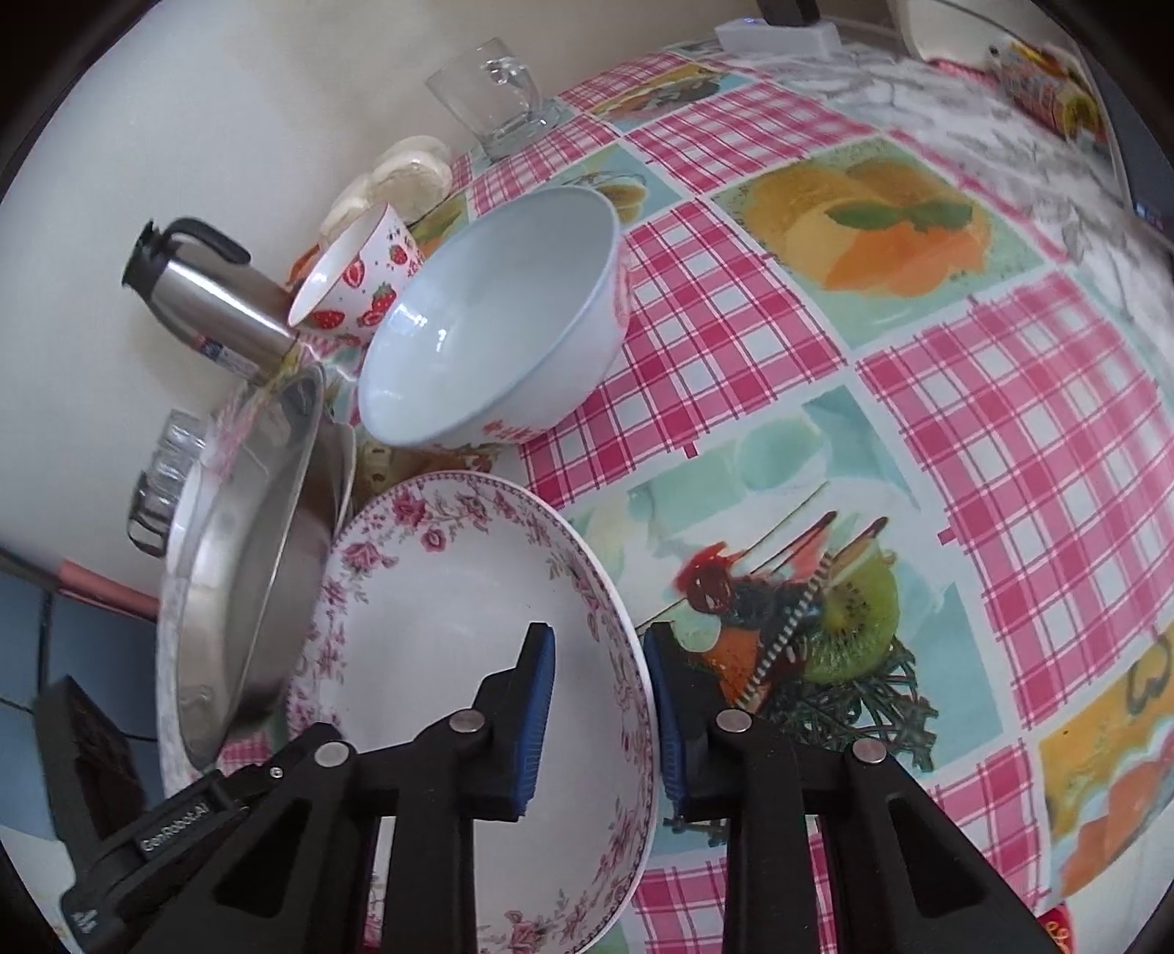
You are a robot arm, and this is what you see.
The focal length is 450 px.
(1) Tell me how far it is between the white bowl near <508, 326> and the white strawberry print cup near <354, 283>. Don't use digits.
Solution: six inches
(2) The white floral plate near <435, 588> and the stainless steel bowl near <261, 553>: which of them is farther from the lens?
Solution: the stainless steel bowl
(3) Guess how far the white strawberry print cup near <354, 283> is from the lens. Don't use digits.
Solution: nine inches
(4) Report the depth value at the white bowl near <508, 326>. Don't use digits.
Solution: seven inches
